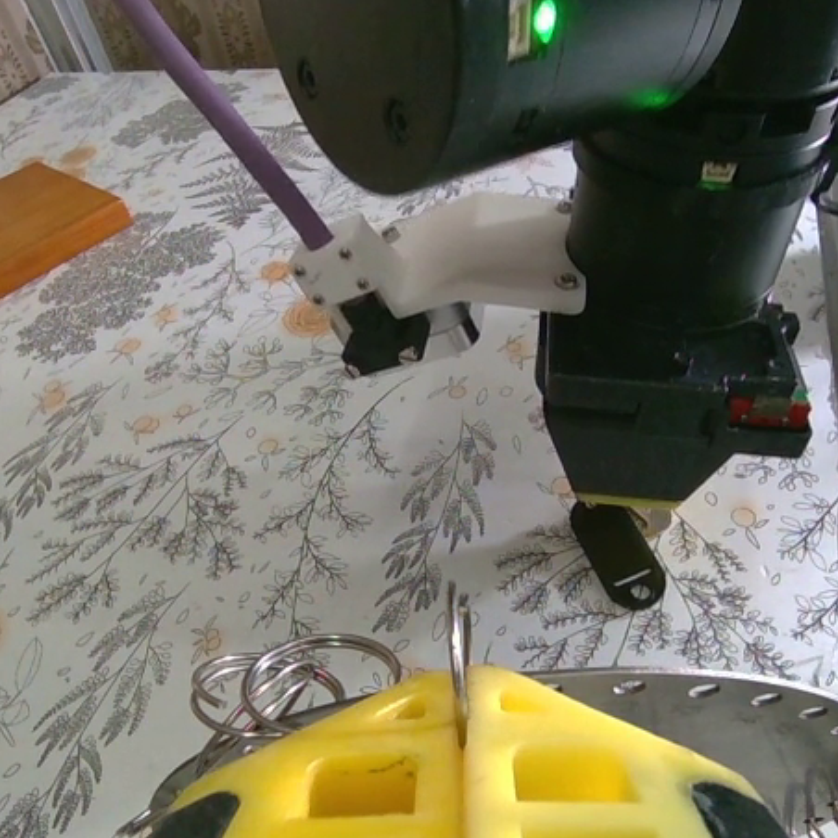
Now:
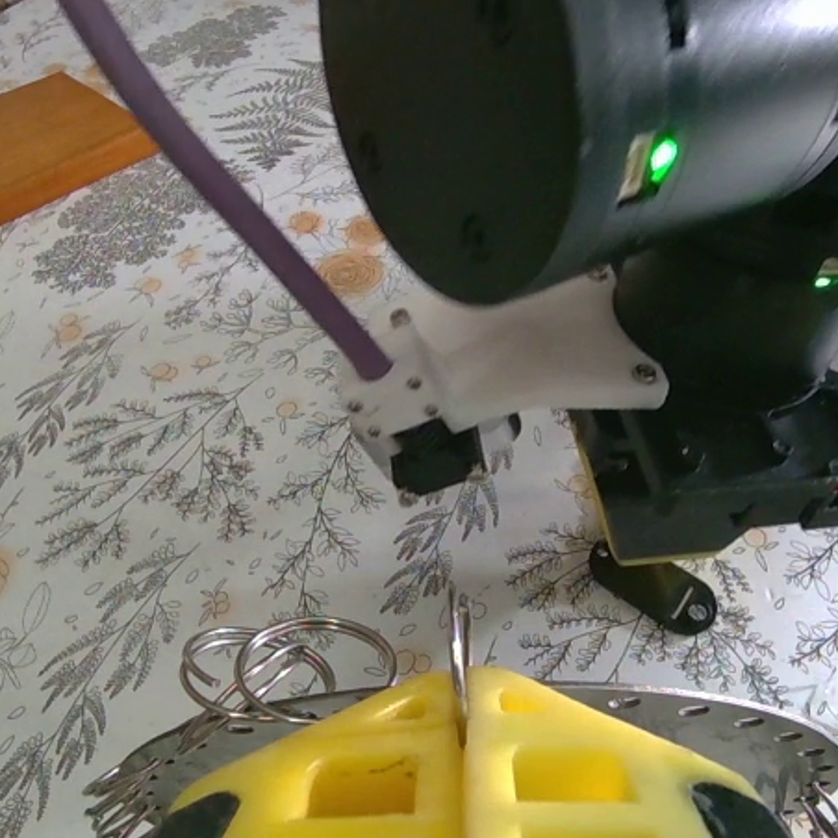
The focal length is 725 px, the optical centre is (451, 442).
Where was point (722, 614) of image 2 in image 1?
[718, 596]
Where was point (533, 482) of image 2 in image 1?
[516, 489]
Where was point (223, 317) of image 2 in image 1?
[201, 368]
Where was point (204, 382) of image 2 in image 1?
[186, 430]
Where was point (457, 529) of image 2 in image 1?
[443, 542]
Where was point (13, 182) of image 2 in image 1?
out of view
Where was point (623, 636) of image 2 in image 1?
[620, 629]
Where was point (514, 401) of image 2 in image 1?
moved
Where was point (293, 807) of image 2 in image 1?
on the gripper
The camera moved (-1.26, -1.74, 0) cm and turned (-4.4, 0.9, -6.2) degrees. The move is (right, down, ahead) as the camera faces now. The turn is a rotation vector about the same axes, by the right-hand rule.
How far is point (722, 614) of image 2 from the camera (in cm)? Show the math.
In image 1: (718, 596)
Lens distortion: small
Without the rotation = (718, 596) rotated by (4.4, -0.9, 6.2) degrees = (687, 565)
Disparity in y = 565 - 614 = -49 px
Pixels from centre = 565 - 442 = 123 px
Depth = (focal length * move down - pixels from centre * move ahead) / disparity = (725 * (-1.74) - 123 * 0) / (-49) = (-1261.5 - 0) / (-49) = -1261.5 / (-49) = 25.7 cm
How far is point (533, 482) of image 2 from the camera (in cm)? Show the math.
In image 1: (516, 489)
Lens distortion: small
Without the rotation = (516, 489) rotated by (4.4, -0.9, 6.2) degrees = (502, 439)
Disparity in y = 439 - 482 = -43 px
Pixels from centre = 439 - 442 = -3 px
Depth = (focal length * move down - pixels from centre * move ahead) / disparity = (725 * (-1.74) - (-3) * 0) / (-43) = (-1261.5 - 0) / (-43) = -1261.5 / (-43) = 29.3 cm
